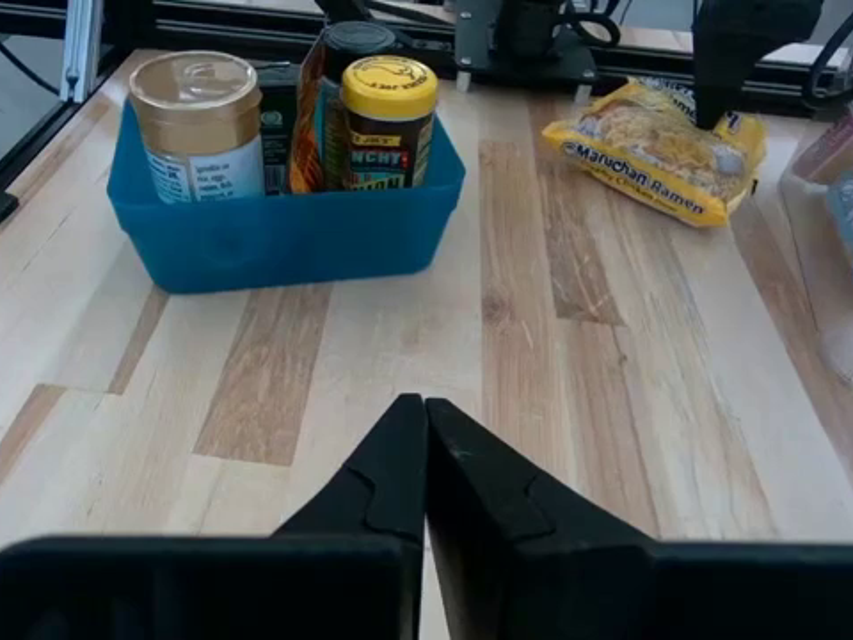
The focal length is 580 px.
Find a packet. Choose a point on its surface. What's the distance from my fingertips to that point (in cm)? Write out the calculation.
Where the fingertips would meet: pixel (427, 421), depth ~ 10.9 cm
Packet: pixel (677, 166), depth ~ 37.8 cm
Ahead = object depth - fingertip depth = 37.8 - 10.9 = 26.9 cm
Right of the fingertips ~ 19.1 cm
Down from the fingertips ~ -12.2 cm
Total distance = sqrt(ahead**2 + right**2 + down**2) = sqrt(26.9**2 + 19.1**2 + (-12.2)**2) = 35.2 cm
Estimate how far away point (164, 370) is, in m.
0.29
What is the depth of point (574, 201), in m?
0.41
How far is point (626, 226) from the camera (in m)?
0.40
